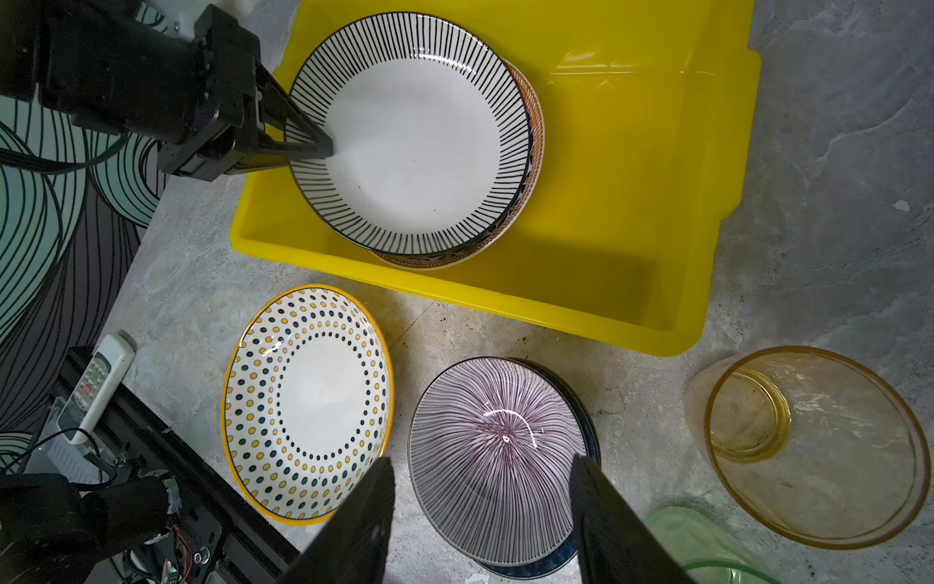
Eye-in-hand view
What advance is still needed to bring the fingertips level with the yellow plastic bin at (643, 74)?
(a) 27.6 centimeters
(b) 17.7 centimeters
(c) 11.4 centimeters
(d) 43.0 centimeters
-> (a)
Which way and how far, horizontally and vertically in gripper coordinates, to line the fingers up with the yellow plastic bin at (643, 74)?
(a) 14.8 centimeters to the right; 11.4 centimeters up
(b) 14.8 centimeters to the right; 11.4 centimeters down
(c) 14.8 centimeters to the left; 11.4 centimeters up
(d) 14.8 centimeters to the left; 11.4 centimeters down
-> (a)
